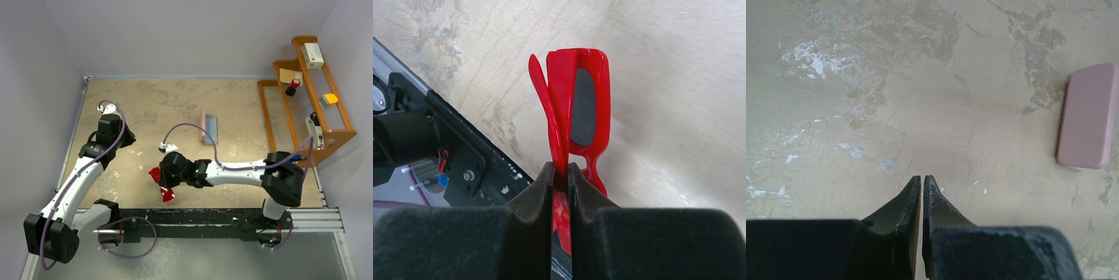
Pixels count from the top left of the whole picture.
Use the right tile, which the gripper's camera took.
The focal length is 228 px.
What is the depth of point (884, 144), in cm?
29.4
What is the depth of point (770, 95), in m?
0.251
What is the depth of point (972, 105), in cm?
33.9
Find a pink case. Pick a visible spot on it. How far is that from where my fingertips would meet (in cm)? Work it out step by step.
Where the fingertips would meet: pixel (922, 180), depth ≈ 14.8 cm
Pink case: pixel (1088, 123), depth ≈ 34.1 cm
Forward = object depth − fingertip depth = 34.1 − 14.8 = 19.3 cm
Right of the fingertips ≈ 24.1 cm
Down from the fingertips ≈ -5.2 cm
Distance = √(forward² + right² + down²) = √(19.3² + 24.1² + (-5.2)²) = 31.3 cm
